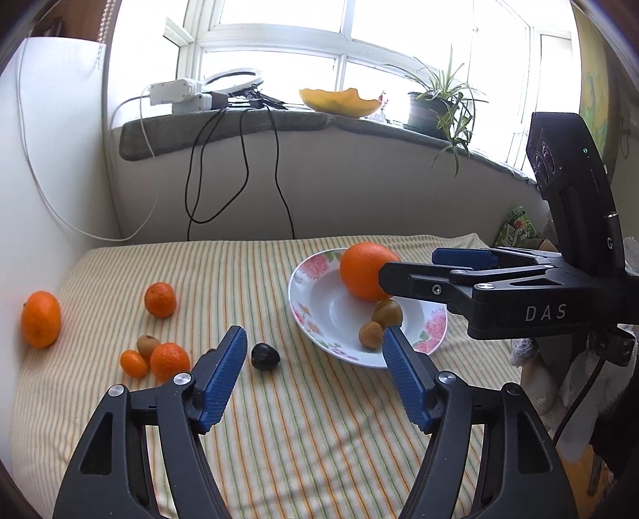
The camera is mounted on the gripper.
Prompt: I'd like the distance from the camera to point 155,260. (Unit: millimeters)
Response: 297

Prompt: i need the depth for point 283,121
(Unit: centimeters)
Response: 39.3

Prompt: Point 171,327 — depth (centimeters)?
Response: 22.2

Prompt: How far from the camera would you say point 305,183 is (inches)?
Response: 18.8

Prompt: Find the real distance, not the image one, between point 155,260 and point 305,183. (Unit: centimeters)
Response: 31.8

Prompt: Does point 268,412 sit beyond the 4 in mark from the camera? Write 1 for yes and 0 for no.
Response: 1

